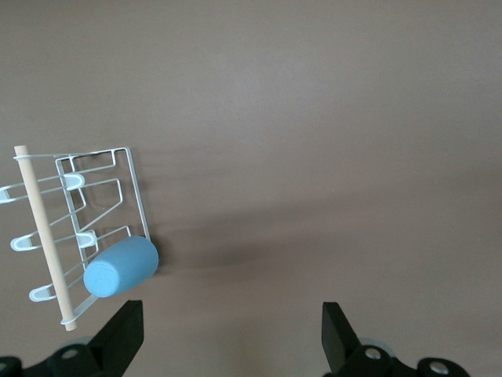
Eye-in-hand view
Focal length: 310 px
Prompt: Measure how far the light-blue cup is from the gripper's fingertips. Measure in cm. Answer in JSON.
Response: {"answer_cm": 31.6}

